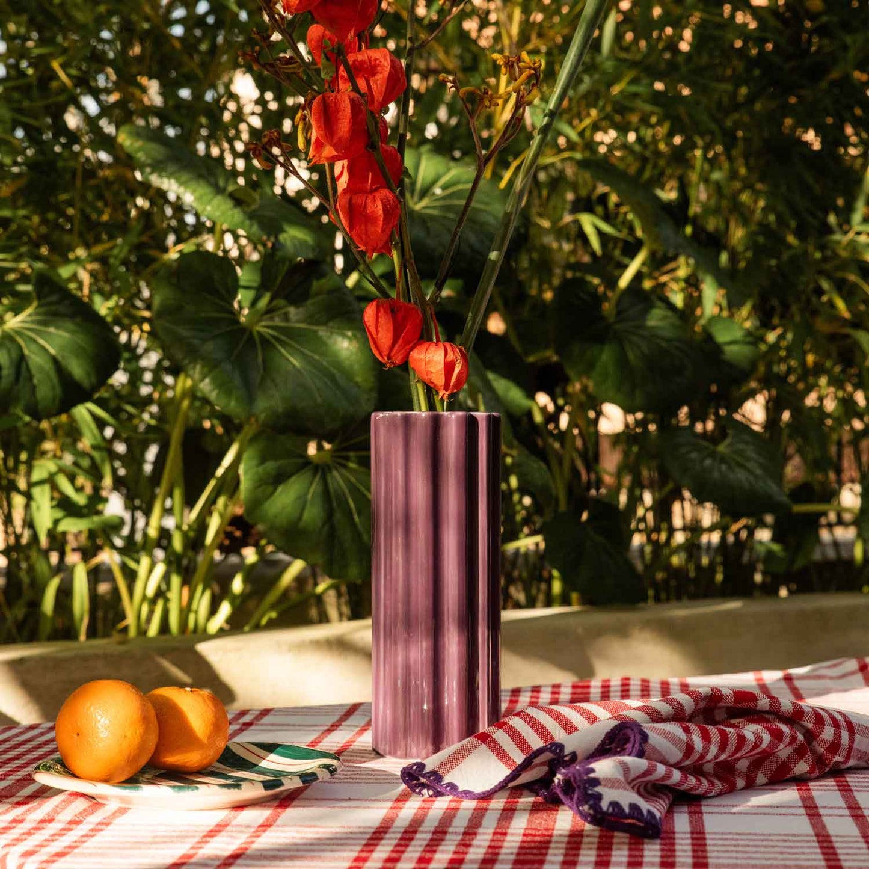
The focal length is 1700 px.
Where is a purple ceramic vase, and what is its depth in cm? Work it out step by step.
Position in the image: (433, 579)
Edges: (431, 753), (439, 414)
Size in pixels = √((439 - 431)² + (753 - 414)²) = 339 px
Actual size ≈ 24.7 cm
Distance from the camera = focal length × actual size / size in pixels = 1700 × 24.7 / 339 = 123.9 cm
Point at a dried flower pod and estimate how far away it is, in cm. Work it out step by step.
Position in the image: (374, 76)
Edges: (347, 61), (403, 91)
Size in pixels = √((403 - 347)² + (91 - 61)²) = 64 px
Actual size ≈ 4.4 cm
Distance from the camera = focal length × actual size / size in pixels = 1700 × 4.4 / 64 = 116.9 cm
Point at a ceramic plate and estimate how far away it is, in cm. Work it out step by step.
Position in the image: (210, 784)
Edges: (38, 781), (338, 768)
Size in pixels = √((338 - 38)² + (781 - 768)²) = 300 px
Actual size ≈ 20.1 cm
Distance from the camera = focal length × actual size / size in pixels = 1700 × 20.1 / 300 = 113.9 cm
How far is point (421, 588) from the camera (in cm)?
122.9
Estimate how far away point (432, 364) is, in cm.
120.1
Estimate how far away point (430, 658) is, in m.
1.229
